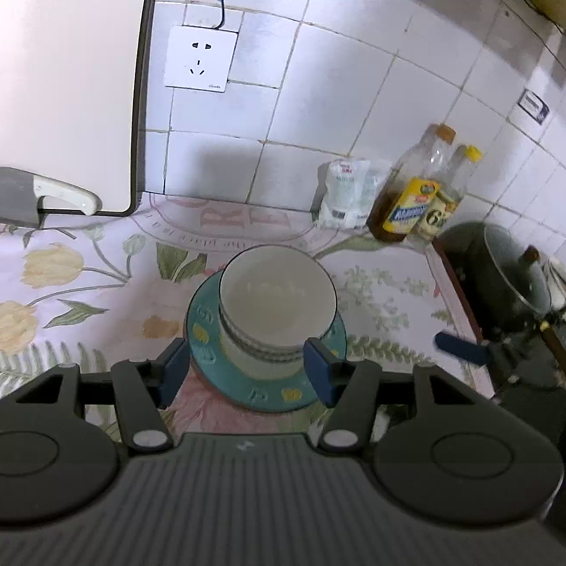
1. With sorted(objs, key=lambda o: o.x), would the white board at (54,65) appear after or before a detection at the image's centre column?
before
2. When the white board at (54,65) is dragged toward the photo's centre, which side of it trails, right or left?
left
